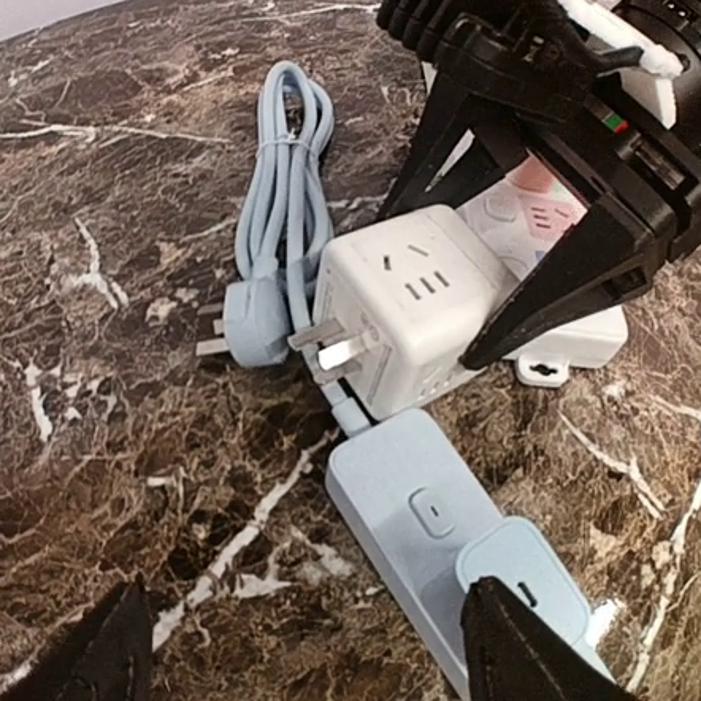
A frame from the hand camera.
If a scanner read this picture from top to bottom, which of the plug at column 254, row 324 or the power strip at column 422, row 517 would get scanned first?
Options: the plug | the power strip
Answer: the plug
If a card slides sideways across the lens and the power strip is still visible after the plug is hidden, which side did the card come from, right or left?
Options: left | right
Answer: left
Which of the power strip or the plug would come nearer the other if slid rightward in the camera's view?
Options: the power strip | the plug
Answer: the plug
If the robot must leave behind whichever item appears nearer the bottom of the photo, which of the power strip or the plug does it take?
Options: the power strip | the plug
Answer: the plug
